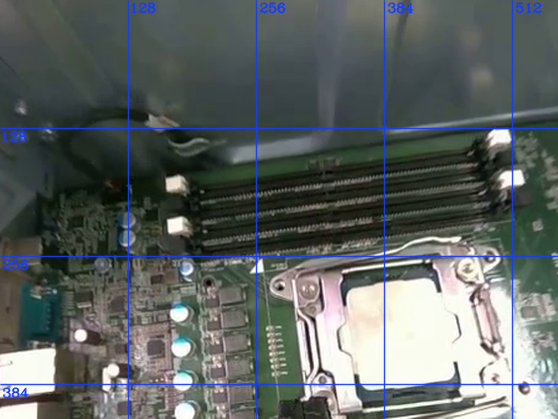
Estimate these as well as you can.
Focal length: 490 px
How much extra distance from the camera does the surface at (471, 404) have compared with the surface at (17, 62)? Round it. The surface at (471, 404) is farther by 0.03 m.
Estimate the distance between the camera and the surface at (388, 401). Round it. It's roughly 0.20 m from the lens.
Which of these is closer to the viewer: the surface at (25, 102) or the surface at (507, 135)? Looks like the surface at (25, 102).
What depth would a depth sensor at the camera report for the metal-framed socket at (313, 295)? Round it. Looks like 0.22 m.
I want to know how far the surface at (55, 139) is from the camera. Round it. Depth: 0.20 m.
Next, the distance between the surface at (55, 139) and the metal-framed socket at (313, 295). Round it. Around 0.13 m.
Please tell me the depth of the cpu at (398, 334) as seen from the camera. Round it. I'd say 0.20 m.
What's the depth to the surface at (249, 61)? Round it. Looks like 0.18 m.
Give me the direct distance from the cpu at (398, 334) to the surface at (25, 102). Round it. ~0.17 m
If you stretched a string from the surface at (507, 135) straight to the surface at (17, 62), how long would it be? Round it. Roughly 0.20 m in a straight line.
